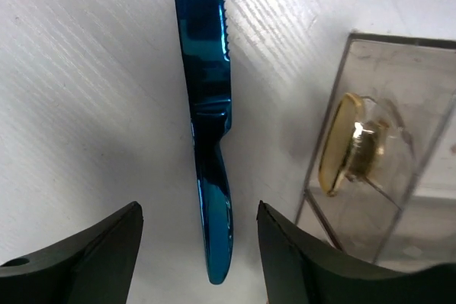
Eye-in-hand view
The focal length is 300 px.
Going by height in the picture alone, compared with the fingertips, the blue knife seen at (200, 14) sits higher.
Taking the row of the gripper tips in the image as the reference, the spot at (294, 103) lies above it.
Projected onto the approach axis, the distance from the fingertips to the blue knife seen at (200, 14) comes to 42 mm.
